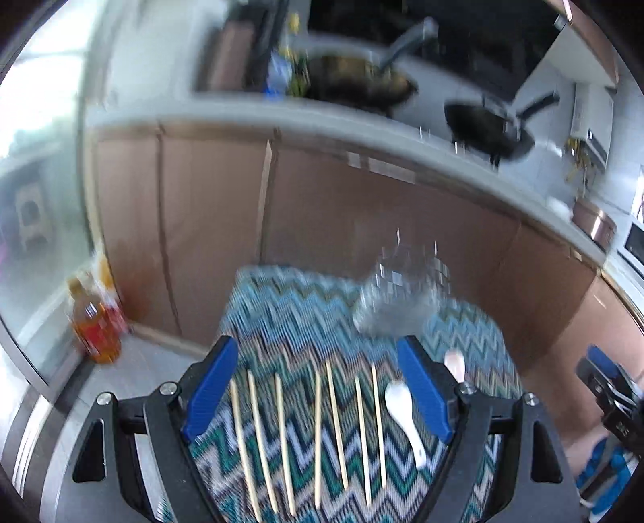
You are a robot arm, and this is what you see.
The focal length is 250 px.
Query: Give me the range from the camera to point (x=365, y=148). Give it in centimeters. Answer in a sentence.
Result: It's 38.8 centimeters away.
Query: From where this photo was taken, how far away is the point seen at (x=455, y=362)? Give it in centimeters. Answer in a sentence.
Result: I'd say 37.2 centimeters.
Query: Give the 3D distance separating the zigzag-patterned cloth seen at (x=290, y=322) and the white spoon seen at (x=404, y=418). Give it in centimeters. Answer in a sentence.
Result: I'd say 24.2 centimeters.
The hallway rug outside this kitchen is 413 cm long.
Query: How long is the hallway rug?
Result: 413 cm
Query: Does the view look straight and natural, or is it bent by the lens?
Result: Bent, like a fisheye view
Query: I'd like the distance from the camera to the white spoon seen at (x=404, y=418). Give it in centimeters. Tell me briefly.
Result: Estimated at 28.7 centimeters.
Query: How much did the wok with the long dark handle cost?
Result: The photo gives no way to tell its price.
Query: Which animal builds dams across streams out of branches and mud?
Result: The beaver
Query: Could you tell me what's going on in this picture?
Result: A gripper with black and blue fingers faces a zigzag-patterned surface holding a row of thin sticks, in a kitchen with pans on the counter above.
